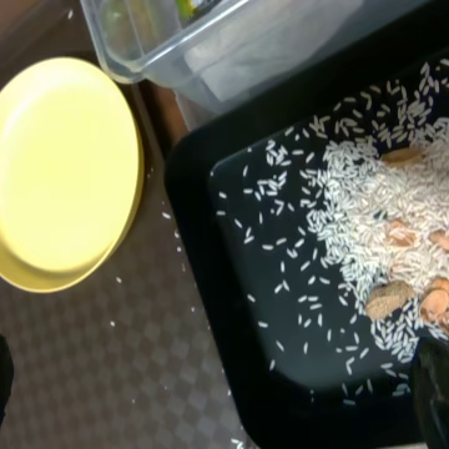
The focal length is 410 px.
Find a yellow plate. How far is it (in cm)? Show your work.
Position in the image: (55, 167)
Endpoints: (54, 59), (54, 289)
Span in pixels = 289 - 59 = 230 px
Actual span: about 18.1 cm
Distance from the camera = focal length * actual span / span in pixels = 410 * 18.1 / 230 = 32.3 cm
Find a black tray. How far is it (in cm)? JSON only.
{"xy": [297, 415], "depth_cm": 23.8}
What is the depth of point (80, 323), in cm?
31.7
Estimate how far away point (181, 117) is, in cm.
28.5
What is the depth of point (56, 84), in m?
0.326
